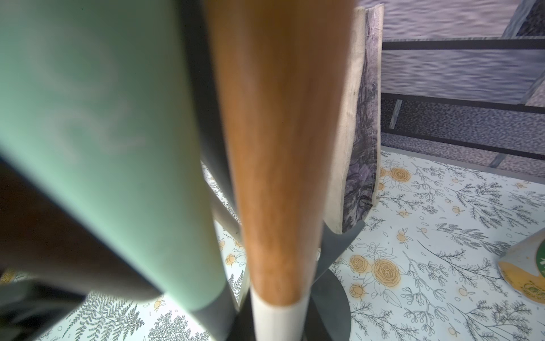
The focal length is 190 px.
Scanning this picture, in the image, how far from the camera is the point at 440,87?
0.378 m

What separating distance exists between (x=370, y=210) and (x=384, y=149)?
0.193m

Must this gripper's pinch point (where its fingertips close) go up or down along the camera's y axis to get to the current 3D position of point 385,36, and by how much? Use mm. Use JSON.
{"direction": "up", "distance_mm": 296}

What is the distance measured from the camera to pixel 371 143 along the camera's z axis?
321mm

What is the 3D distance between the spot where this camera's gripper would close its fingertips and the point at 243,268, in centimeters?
28.4

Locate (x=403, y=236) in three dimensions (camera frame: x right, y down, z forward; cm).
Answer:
(22.6, 10.6, 33.7)

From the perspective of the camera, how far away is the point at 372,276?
0.306 m

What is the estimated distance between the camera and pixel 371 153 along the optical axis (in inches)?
12.95

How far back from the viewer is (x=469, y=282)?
281 mm

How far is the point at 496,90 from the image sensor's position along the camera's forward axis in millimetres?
341

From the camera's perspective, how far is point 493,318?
0.252 m

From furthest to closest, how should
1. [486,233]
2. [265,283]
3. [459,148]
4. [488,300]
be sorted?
[459,148]
[486,233]
[488,300]
[265,283]

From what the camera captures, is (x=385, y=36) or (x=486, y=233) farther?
(x=385, y=36)

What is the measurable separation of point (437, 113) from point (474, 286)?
12.09 inches

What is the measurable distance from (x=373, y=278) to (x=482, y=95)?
1.225ft

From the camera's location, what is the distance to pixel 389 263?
1.029ft

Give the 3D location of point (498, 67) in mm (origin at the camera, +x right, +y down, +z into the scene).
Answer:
(377, -164, 321)

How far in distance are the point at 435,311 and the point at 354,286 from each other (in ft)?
0.346

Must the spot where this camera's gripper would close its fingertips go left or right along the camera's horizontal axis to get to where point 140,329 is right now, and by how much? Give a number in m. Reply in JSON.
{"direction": "left", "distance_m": 0.224}

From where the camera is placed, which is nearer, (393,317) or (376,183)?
(393,317)

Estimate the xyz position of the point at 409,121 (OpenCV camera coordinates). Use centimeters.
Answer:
(31.3, -11.0, 44.4)

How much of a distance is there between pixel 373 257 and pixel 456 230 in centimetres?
15.1

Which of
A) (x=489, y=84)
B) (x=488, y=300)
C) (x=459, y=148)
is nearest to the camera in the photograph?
(x=488, y=300)

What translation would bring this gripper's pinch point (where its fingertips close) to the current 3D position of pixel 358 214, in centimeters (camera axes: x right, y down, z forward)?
(15.6, 2.3, 26.2)

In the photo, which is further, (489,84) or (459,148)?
(459,148)

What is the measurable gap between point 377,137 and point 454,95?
21.1cm

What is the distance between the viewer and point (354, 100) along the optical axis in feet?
0.665
